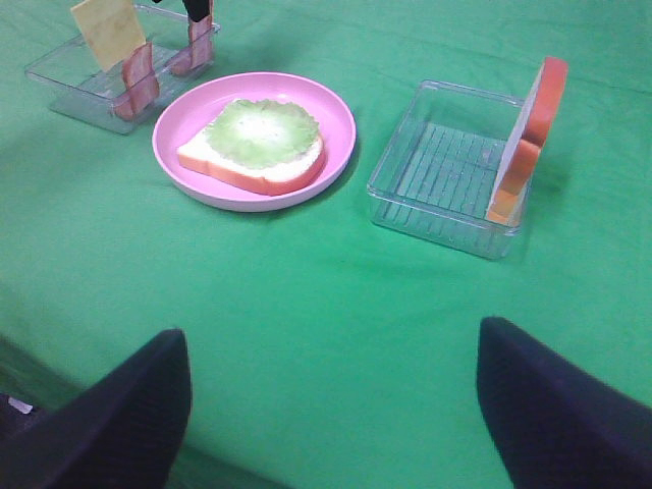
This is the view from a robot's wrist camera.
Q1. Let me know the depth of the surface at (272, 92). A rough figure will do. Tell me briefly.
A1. Roughly 597 mm.

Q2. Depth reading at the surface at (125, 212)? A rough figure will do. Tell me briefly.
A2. Roughly 485 mm from the viewpoint.

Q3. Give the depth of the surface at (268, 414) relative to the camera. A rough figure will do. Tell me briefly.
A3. Roughly 360 mm.

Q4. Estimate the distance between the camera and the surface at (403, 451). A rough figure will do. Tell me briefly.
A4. Around 343 mm.

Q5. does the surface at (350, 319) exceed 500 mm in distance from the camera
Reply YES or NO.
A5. NO

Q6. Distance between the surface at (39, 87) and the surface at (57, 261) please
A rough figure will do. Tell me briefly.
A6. Best guess: 283 mm.

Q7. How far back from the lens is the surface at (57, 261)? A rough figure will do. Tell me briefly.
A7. Close to 446 mm.

